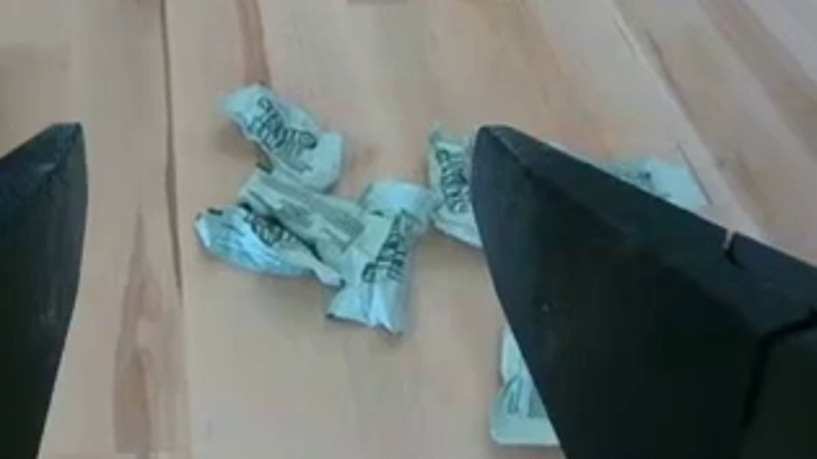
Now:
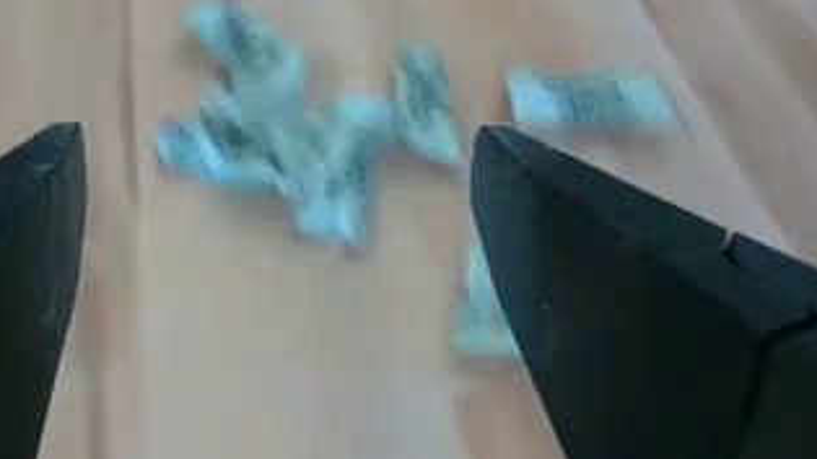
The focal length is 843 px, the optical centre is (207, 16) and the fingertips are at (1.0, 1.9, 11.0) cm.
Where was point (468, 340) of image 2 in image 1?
[507, 431]
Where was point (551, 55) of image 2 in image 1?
[579, 136]
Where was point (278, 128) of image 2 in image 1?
[315, 213]
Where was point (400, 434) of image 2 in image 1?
out of view
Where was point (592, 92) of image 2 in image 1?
[620, 170]
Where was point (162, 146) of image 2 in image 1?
[204, 233]
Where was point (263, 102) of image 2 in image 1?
[300, 187]
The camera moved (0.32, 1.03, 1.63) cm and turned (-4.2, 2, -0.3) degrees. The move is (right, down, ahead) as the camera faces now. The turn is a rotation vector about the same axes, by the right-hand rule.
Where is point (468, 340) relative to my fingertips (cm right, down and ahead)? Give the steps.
Match in image 1: (507, 431)
Lens distortion: small, but the parallax is too slight for a reliable depth
Estimated depth ≈ 24.9 cm
Right of the camera ≈ 7.8 cm
Down from the camera ≈ 9.7 cm
From the fingertips = (right, down, depth) - fingertips = (7.8, 9.7, 24.9) - (1.0, 1.9, 11.0) = (6.8, 7.8, 13.9) cm
Between the fingers? no
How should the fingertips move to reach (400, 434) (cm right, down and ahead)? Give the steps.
Match in image 1: out of view, so can't triangulate
Estimated depth ≈ 23.2 cm
Right of the camera = (x - centre x) · depth / focal length = (400 - 207) · 23.2 / 843 = 5.3 cm
Down from the camera = (y - centre y) · depth / focal length = (434 - 16) · 23.2 / 843 = 11.5 cm
From the fingertips = (right, down, depth) - fingertips = (5.3, 11.5, 23.2) - (1.0, 1.9, 11.0) = (4.3, 9.6, 12.2) cm
Between the fingers? no
